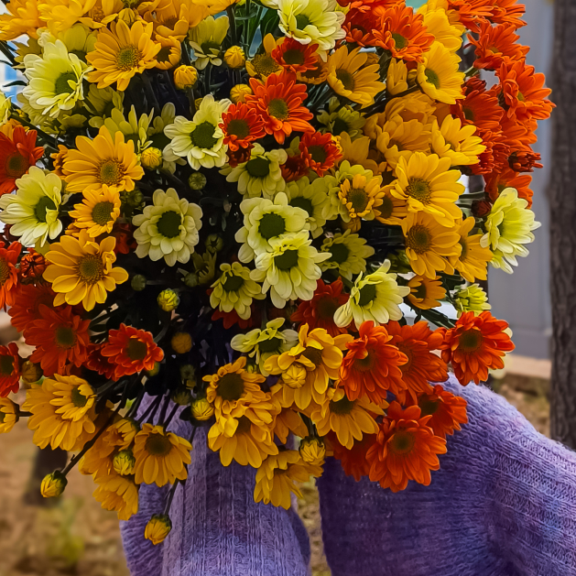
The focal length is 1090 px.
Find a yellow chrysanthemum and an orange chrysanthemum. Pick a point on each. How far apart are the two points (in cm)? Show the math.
Yellow chrysanthemum: pixel (82, 269), depth: about 59.0 cm
Orange chrysanthemum: pixel (404, 449), depth: about 59.8 cm
Offset across the image: about 20.1 cm
Depth offset = 59.8 - 59.0 = 0.8 cm
Straight-line distance = sqrt(offset across the image^2 + depth offset^2) = sqrt(20.1^2 + 0.8^2) = 20.1 cm
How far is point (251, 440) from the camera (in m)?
0.598
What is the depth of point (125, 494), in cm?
61.5
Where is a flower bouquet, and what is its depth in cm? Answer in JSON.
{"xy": [224, 192], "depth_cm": 63.5}
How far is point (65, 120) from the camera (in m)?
0.623
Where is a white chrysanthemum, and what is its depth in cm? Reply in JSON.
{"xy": [508, 229], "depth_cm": 64.6}
